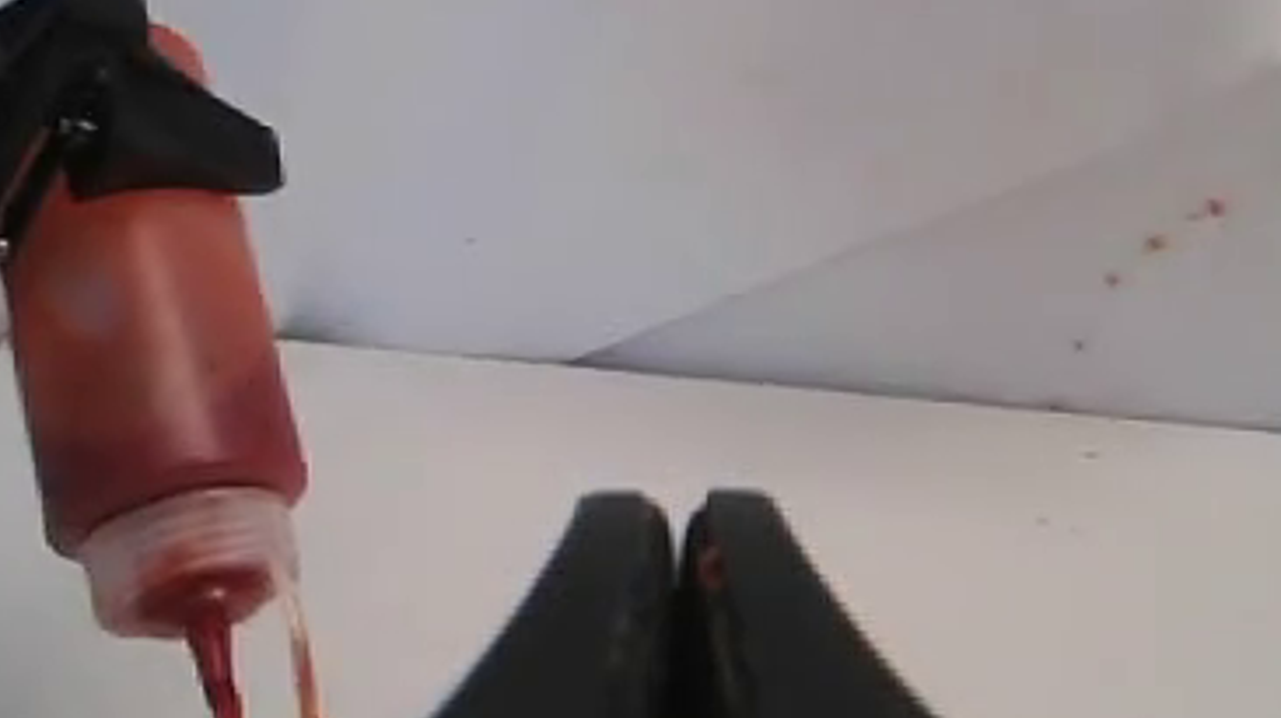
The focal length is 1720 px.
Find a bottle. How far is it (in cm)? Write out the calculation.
Location: (155, 404)
Edges: (43, 499), (301, 450)
Span in the image = √((301 − 43)² + (499 − 450)²) = 263 px
True span ≈ 6.7 cm
Distance = focal length × true span / span in the image = 1720 × 6.7 / 263 = 43.8 cm
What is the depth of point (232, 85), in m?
0.830
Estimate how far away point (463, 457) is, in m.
0.767
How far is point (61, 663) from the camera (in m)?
0.653
